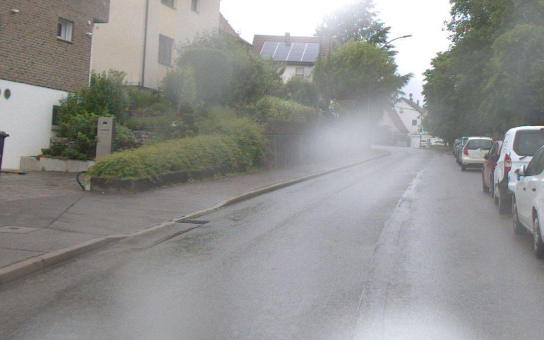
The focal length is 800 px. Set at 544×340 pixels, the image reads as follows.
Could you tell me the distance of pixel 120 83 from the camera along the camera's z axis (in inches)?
1311

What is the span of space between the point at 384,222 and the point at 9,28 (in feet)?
49.8

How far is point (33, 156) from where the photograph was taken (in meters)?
26.3

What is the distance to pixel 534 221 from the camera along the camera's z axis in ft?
35.5

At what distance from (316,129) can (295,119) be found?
12.0ft

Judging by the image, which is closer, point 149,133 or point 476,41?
point 149,133

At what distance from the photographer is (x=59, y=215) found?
547 inches

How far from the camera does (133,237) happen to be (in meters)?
12.1

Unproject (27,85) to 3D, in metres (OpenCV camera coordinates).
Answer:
(-7.63, -2.54, 25.83)

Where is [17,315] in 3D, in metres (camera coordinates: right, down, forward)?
(-2.14, 1.16, 7.03)

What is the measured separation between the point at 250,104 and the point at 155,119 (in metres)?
4.36

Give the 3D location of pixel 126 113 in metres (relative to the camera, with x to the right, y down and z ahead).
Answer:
(-4.89, -1.84, 27.65)

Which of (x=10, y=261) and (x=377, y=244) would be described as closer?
(x=10, y=261)

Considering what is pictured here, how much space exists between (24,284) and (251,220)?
6589 mm

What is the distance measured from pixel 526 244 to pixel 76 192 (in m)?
10.5

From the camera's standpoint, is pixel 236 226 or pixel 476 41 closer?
pixel 236 226

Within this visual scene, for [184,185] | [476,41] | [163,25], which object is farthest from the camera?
[476,41]

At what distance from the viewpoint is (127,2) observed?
1531 inches

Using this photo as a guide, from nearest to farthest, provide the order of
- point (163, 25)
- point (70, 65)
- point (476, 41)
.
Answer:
point (70, 65), point (163, 25), point (476, 41)

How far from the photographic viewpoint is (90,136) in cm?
2497

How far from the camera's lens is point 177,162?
69.1ft

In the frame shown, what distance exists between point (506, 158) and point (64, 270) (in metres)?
9.63

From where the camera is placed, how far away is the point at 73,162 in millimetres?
25082
